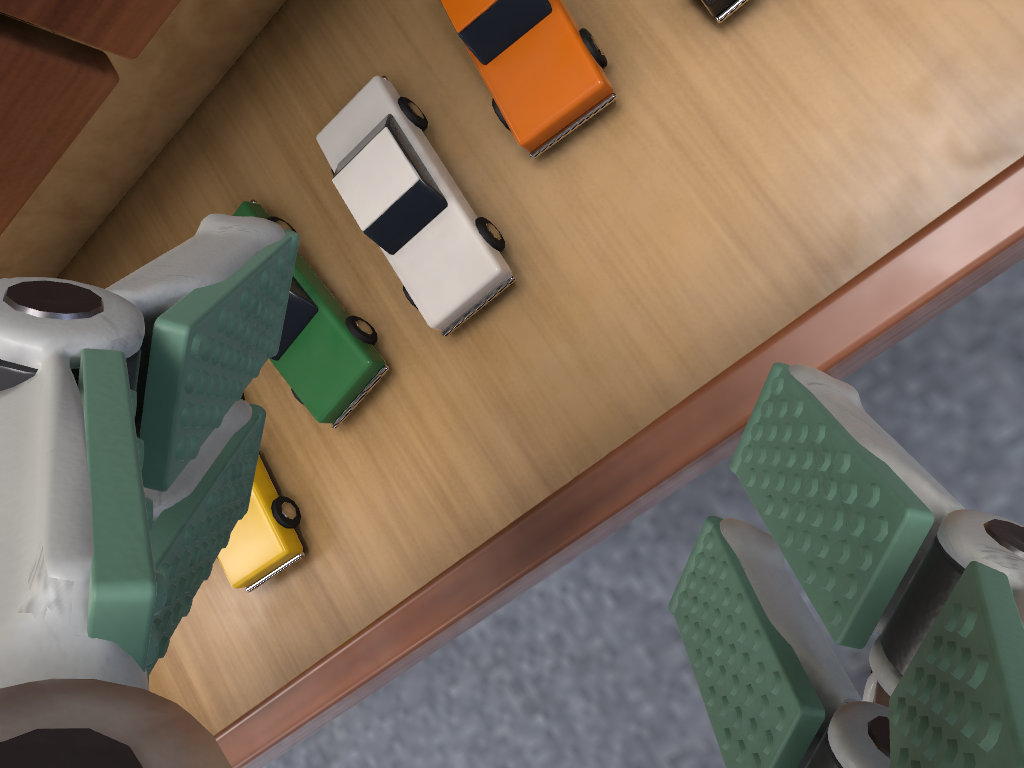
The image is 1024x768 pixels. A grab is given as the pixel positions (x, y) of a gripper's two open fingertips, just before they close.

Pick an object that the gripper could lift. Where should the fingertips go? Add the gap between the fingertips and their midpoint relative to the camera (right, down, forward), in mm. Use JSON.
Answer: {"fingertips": [[368, 246], [472, 156]], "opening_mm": 82, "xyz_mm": [-52, -101, 470]}

